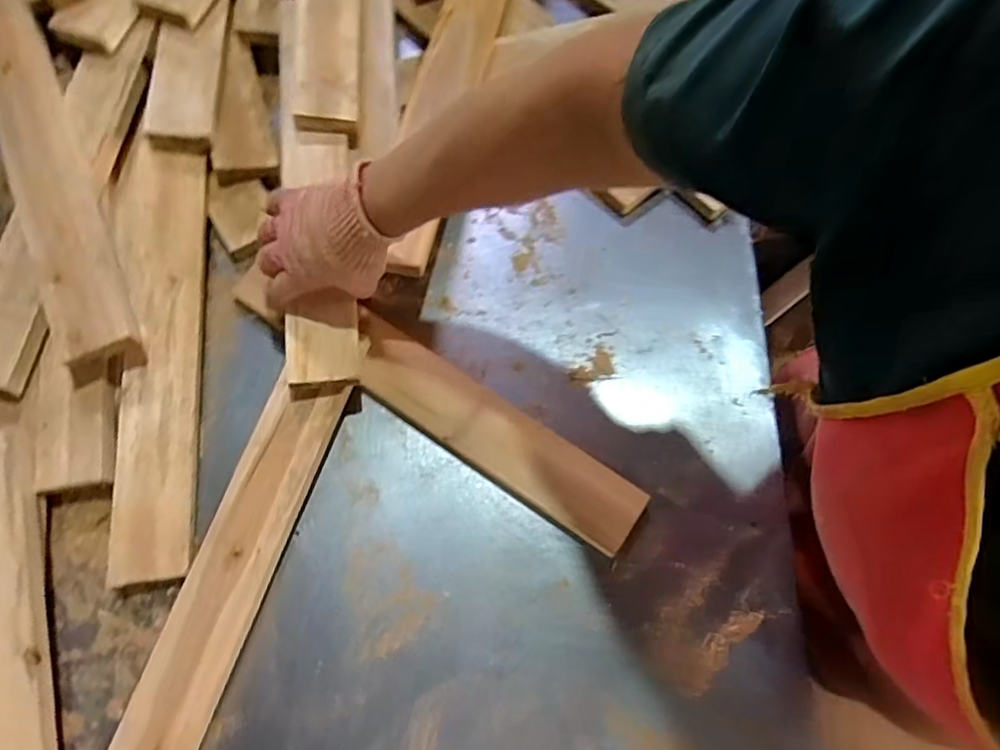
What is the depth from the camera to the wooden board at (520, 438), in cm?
59.1
